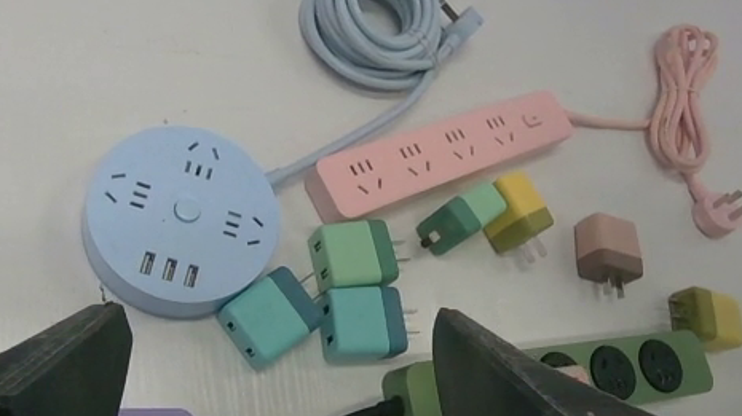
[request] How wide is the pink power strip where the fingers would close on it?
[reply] 0.04 m
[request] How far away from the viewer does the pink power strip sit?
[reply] 0.40 m
